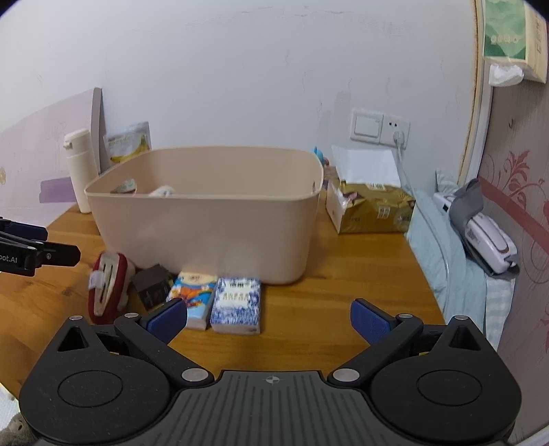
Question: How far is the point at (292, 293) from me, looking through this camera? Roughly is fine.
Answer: approximately 0.30 metres

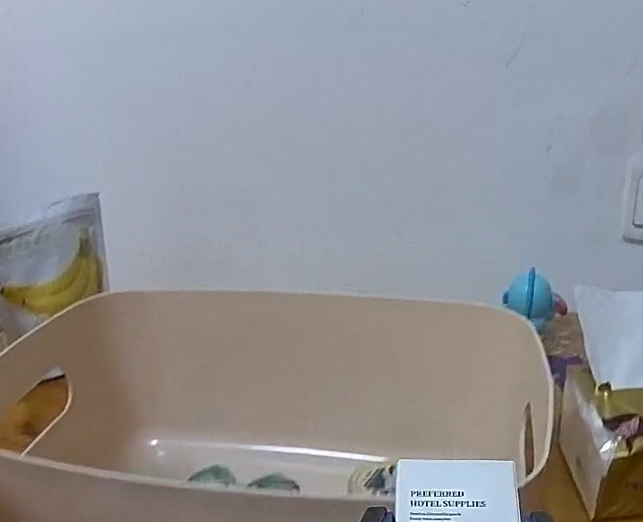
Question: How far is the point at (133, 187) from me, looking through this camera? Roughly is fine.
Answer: approximately 0.79 metres

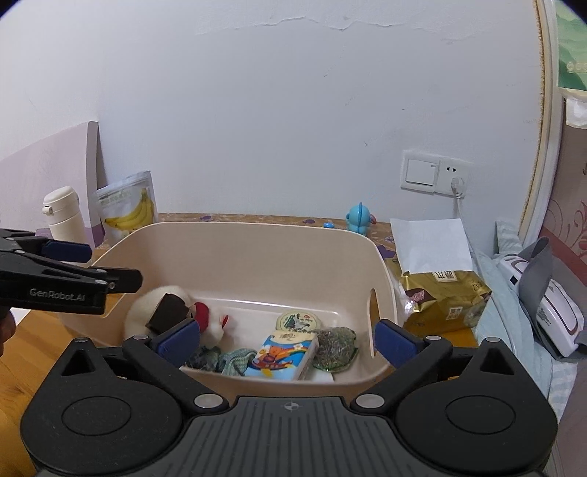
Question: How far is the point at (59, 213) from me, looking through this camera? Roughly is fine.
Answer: approximately 0.31 metres

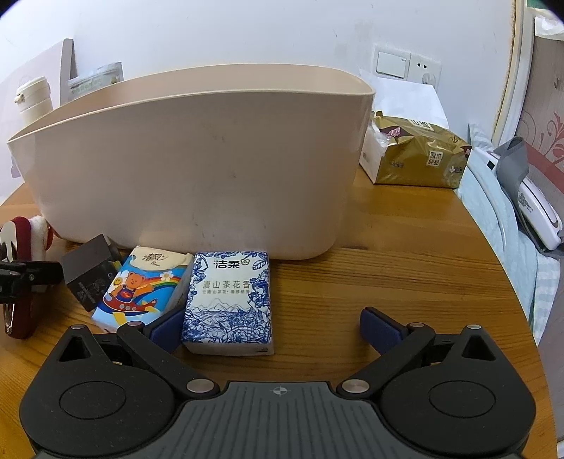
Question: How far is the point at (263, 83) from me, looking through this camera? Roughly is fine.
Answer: approximately 0.26 metres

